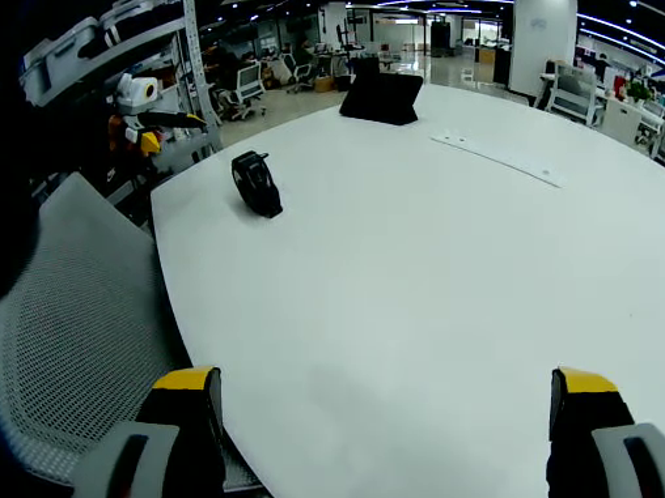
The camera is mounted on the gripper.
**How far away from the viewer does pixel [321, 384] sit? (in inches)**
Roughly 8.7 in

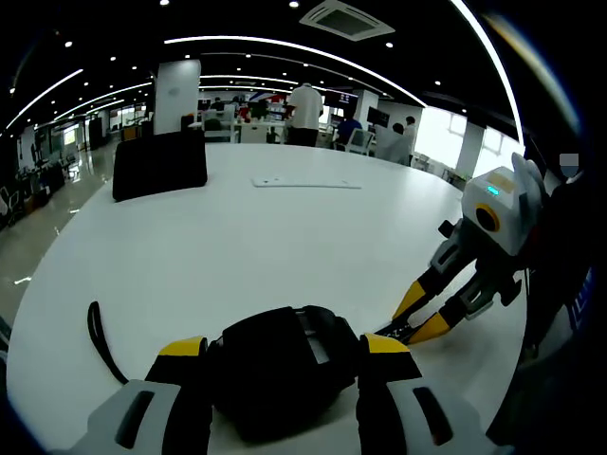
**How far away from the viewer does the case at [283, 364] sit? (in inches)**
Roughly 2.6 in

